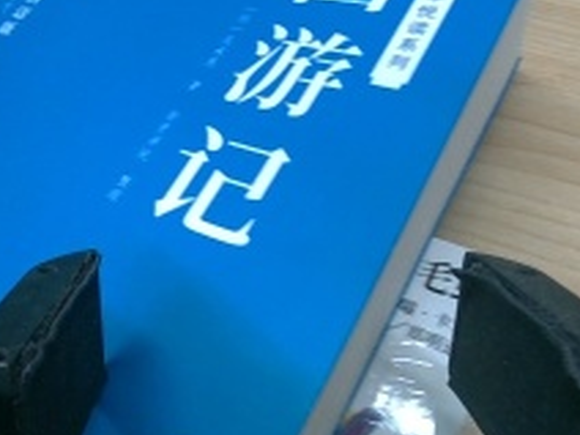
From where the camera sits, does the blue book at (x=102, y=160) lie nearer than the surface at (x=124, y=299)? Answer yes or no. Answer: no
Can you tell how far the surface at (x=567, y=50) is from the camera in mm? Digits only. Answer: 182
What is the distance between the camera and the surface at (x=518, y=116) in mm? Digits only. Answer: 172
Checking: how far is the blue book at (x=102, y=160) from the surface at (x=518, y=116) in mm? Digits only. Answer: 113
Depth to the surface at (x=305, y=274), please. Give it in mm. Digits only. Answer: 91
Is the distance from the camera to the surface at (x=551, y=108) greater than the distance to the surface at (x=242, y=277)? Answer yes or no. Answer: yes
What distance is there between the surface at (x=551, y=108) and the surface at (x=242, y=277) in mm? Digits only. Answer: 118
